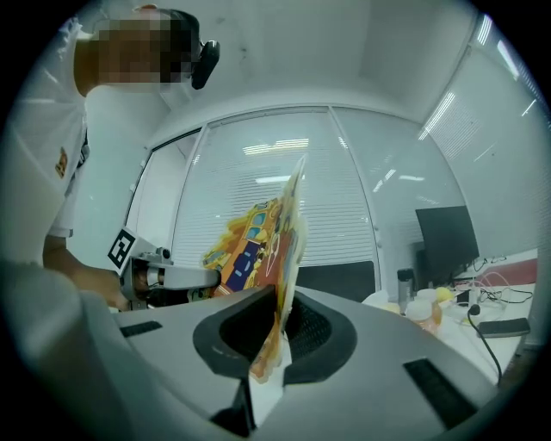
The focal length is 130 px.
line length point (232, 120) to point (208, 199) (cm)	93.1
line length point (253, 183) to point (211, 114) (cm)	121.9
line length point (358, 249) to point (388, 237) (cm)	21.4
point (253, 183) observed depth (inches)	31.4
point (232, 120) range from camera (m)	1.094
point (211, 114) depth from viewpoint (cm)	116.2
